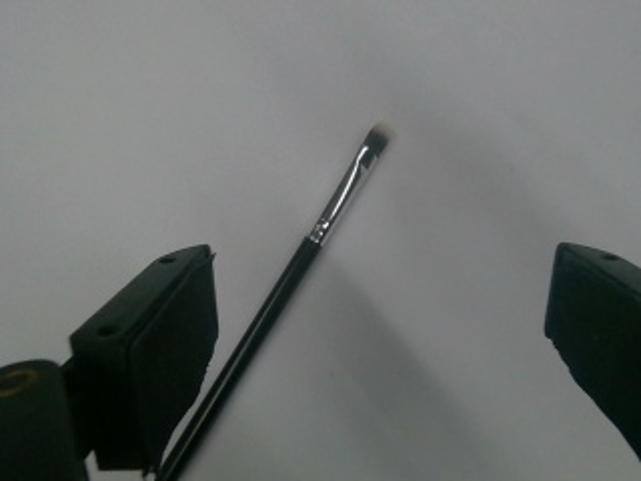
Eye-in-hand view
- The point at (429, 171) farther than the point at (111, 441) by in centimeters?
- 10.3 centimetres
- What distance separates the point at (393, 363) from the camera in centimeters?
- 15.9 centimetres
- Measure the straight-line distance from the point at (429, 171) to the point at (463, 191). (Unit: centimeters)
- 1.6 centimetres
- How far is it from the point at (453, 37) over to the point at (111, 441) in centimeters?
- 18.3 centimetres
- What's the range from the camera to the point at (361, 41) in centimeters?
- 18.0 centimetres
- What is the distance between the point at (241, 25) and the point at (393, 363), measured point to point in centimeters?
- 14.9 centimetres
